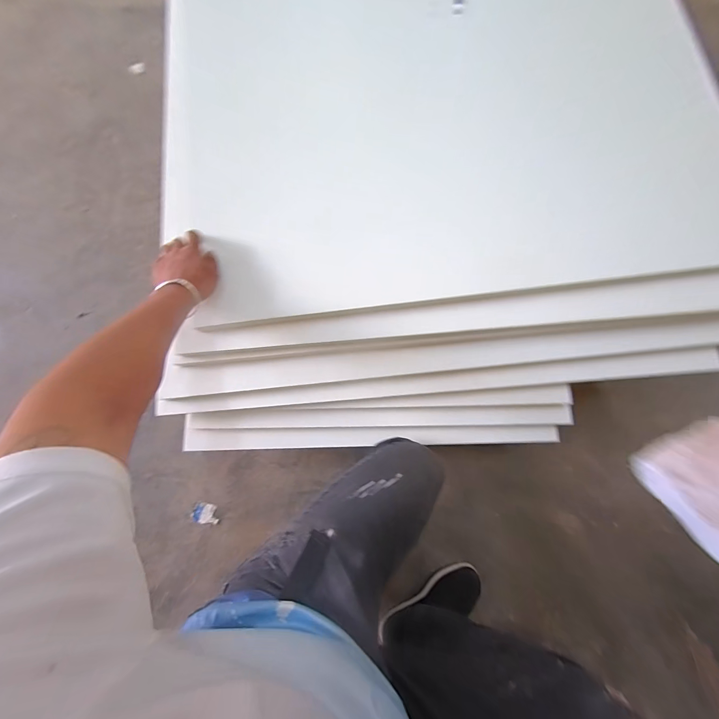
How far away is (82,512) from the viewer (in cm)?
19.4

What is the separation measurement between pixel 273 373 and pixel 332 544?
1.148 feet

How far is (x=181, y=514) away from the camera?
731 millimetres

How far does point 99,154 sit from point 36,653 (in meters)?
1.226

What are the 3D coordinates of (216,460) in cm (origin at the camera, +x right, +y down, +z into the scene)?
(-34.8, 24.6, 76.5)

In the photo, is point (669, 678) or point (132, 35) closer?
point (669, 678)

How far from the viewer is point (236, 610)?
1.290 ft

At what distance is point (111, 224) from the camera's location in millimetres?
900

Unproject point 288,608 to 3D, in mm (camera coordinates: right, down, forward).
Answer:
(-92, 323, 407)

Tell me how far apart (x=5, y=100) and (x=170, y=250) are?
3.401ft

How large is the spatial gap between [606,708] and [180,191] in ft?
3.135

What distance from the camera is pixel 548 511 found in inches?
30.24

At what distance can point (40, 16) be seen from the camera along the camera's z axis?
1.029 meters

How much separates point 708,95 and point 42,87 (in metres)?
1.716

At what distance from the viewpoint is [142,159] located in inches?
37.37

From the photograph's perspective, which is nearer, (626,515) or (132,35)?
(626,515)

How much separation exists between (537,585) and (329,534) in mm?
581

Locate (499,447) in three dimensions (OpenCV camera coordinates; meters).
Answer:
(0.359, 0.225, 0.802)

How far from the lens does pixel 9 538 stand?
17.0cm

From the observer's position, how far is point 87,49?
991mm

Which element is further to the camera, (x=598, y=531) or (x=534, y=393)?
(x=598, y=531)
